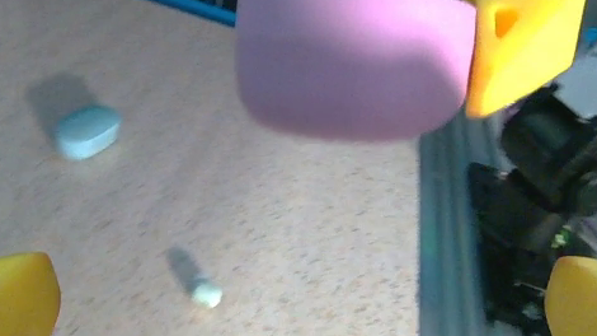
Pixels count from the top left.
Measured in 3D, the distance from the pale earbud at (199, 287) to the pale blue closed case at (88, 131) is 0.171 m.
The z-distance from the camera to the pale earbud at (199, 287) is 0.340 m.
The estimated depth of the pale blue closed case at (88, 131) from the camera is 0.422 m.
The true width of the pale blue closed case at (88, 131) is 0.057 m.
